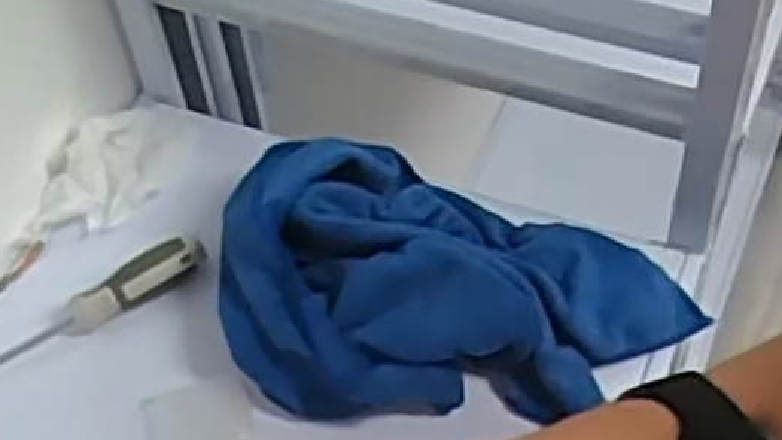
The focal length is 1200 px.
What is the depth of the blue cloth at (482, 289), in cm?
68.3
